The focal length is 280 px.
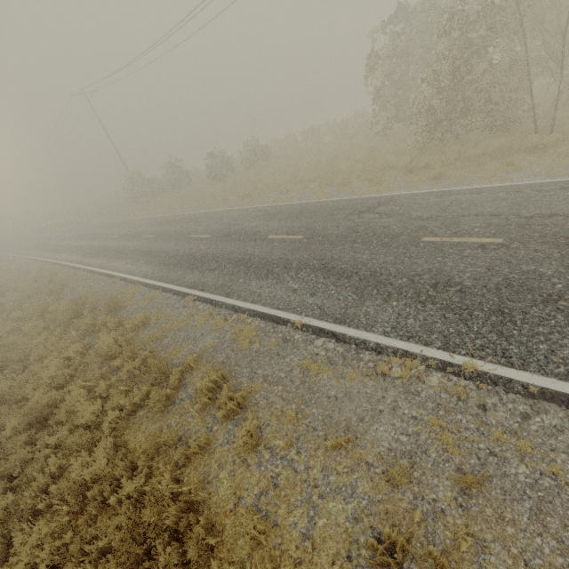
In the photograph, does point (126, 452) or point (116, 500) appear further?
point (126, 452)

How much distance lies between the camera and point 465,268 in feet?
20.5

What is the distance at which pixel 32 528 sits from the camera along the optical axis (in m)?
5.07

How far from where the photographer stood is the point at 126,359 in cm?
782

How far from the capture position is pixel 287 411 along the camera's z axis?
5.05 metres

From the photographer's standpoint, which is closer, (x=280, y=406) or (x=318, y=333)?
(x=280, y=406)

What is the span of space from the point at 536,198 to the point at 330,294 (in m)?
6.13

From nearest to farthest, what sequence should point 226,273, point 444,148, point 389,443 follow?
1. point 389,443
2. point 226,273
3. point 444,148

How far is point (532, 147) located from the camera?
10.6 meters

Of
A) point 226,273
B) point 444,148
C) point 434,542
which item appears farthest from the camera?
point 444,148

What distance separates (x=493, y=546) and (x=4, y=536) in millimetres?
7498

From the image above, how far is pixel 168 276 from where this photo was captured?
1191 centimetres

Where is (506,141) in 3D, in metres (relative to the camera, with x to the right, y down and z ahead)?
(8.28, -5.33, 10.62)

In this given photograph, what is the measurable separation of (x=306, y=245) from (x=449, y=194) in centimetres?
508

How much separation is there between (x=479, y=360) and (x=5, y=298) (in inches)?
945

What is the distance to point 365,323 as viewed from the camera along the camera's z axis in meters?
6.07

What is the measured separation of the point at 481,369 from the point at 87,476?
7044 mm

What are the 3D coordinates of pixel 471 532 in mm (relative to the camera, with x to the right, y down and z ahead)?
(2053, 2716, 3121)

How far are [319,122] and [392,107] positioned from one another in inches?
1307

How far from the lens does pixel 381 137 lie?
18.9 meters

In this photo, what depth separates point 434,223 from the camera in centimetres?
820

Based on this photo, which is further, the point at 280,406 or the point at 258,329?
the point at 258,329

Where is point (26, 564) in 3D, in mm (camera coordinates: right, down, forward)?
(-4078, 4415, 4492)
